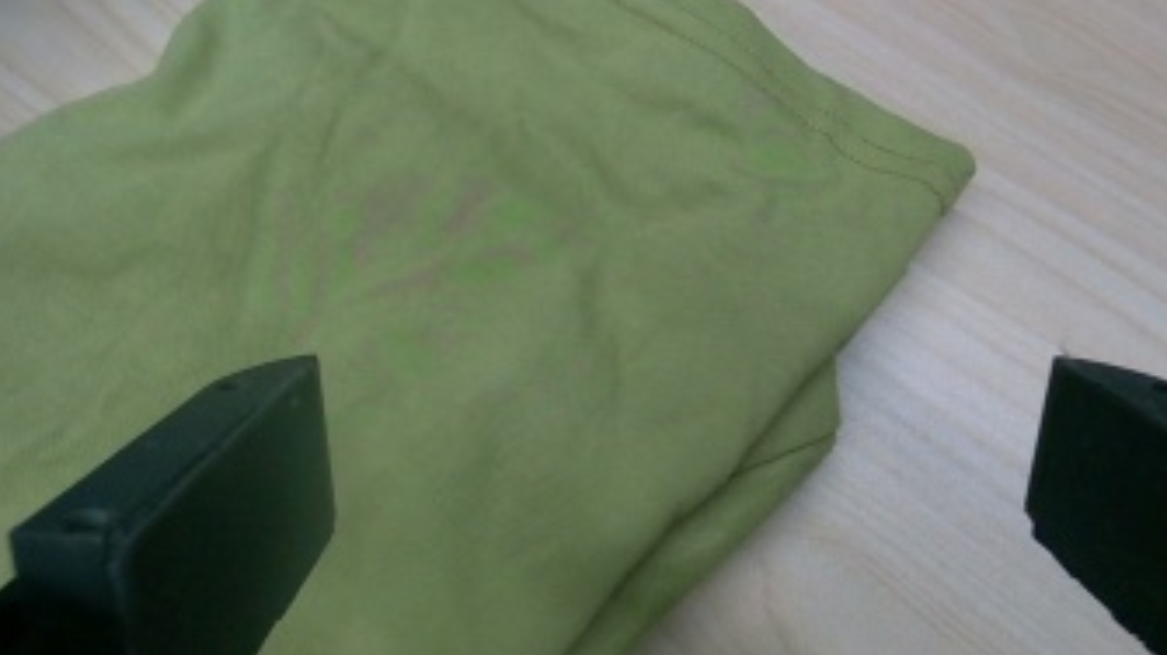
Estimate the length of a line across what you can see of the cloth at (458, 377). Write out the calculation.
True span ≈ 19.0 cm
Edges: (59, 108), (723, 556)
Apparent span = √((723 − 59)² + (556 − 108)²) = 801 px
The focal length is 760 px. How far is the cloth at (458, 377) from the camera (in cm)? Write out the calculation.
Depth = focal length × true span / apparent span = 760 × 19.0 / 801 = 18.0 cm
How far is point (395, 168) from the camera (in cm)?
18.4
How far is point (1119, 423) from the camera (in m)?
0.077
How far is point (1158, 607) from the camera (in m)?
0.074
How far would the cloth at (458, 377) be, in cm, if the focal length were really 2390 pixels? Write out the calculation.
Depth = focal length × true span / apparent span = 2390 × 19.0 / 801 = 56.7 cm
